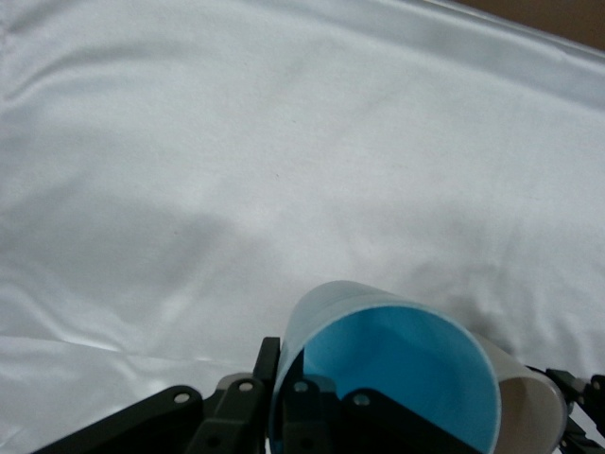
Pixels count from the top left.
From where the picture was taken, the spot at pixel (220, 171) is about 31.3 cm away.
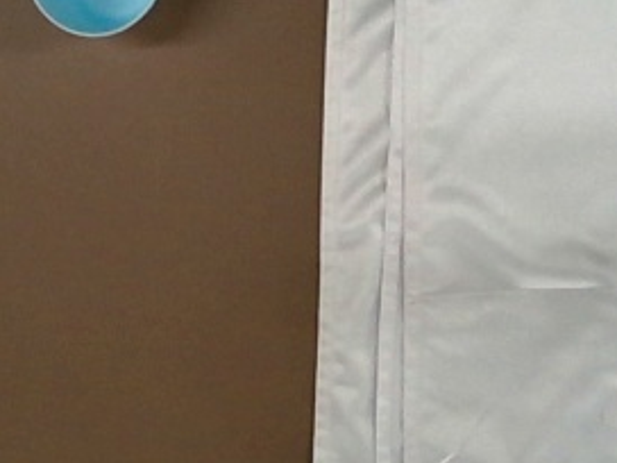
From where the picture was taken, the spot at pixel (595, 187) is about 58.9 cm away.
